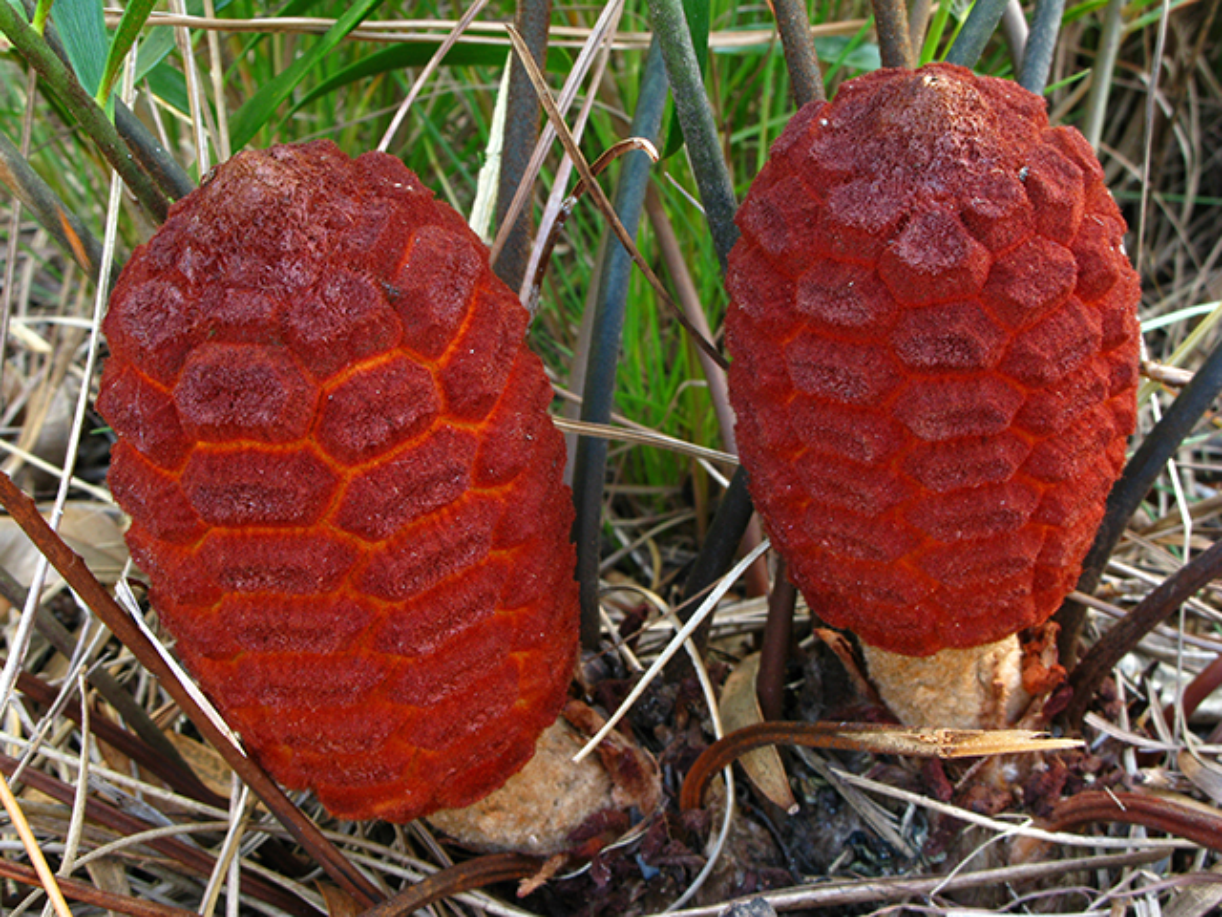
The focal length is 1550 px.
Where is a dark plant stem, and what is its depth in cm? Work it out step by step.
Pixel: (608, 346)
Endpoints: (585, 644), (653, 48)
Apparent size = √((653 − 585)² + (644 − 48)²) = 600 px
Physical size ≈ 14.0 cm
Distance = focal length × physical size ÷ apparent size = 1550 × 14.0 ÷ 600 = 36.2 cm
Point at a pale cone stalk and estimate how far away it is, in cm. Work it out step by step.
Pixel: (953, 686)
Endpoints: (871, 679), (1030, 696)
Apparent size = √((1030 − 871)² + (696 − 679)²) = 160 px
Physical size ≈ 3.4 cm
Distance = focal length × physical size ÷ apparent size = 1550 × 3.4 ÷ 160 = 32.9 cm
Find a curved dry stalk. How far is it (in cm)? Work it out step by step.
Pixel: (860, 742)
Endpoints: (692, 765), (1077, 742)
Apparent size = √((1077 − 692)² + (765 − 742)²) = 386 px
Physical size ≈ 7.6 cm
Distance = focal length × physical size ÷ apparent size = 1550 × 7.6 ÷ 386 = 30.5 cm
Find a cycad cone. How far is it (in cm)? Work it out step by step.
Pixel: (344, 482)
Endpoints: (252, 155), (436, 809)
Apparent size = √((436 − 252)² + (809 − 155)²) = 679 px
Physical size ≈ 11.8 cm
Distance = focal length × physical size ÷ apparent size = 1550 × 11.8 ÷ 679 = 26.9 cm
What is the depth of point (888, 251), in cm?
26.2
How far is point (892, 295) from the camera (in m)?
0.26
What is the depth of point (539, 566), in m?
0.29
